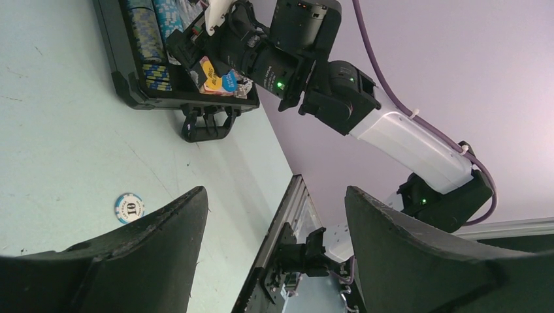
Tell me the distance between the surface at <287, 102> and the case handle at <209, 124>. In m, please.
That's roughly 0.216 meters.

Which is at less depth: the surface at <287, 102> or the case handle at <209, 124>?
Closer: the surface at <287, 102>

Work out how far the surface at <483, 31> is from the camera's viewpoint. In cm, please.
Maybe 60.2 centimeters.

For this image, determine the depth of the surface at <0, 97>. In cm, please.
The camera is 27.0 centimeters from the surface at <0, 97>.

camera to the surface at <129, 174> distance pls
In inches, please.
Approximately 14.7 inches.

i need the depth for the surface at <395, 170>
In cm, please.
Roughly 81.3 centimeters.

